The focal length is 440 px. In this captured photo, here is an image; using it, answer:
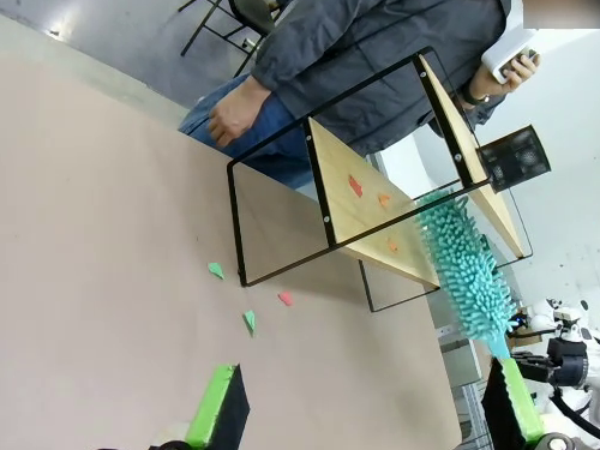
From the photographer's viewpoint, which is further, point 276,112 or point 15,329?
point 276,112

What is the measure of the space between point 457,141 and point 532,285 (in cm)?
325.3

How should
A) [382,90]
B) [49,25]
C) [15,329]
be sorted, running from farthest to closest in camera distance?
[49,25] → [382,90] → [15,329]

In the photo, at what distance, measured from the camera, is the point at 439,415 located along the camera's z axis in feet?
3.269

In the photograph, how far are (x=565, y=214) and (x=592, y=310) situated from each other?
0.830 meters

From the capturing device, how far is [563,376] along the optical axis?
0.641 metres

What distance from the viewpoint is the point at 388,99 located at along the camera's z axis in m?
0.810

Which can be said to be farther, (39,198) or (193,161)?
(193,161)

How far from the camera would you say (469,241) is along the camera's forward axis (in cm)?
70.0

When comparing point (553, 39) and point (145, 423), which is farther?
point (553, 39)

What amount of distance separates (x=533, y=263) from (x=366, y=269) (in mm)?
2860

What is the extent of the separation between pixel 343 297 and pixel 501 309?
30.1cm

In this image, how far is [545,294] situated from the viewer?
3079 millimetres

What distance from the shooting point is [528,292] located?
3174 millimetres

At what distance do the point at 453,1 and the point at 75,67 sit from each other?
68.24 inches

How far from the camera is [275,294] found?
659mm

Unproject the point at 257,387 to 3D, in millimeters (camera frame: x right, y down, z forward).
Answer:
(-58, 211, 541)

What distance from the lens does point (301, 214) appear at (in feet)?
2.736

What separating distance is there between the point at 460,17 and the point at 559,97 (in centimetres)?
219.2

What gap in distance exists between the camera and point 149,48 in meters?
2.306

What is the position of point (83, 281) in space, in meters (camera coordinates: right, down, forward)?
(-0.220, 0.054, 0.401)

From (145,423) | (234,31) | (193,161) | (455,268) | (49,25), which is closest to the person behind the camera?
(145,423)

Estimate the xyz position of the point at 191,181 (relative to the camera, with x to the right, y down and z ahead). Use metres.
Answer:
(-0.155, -0.062, 0.606)
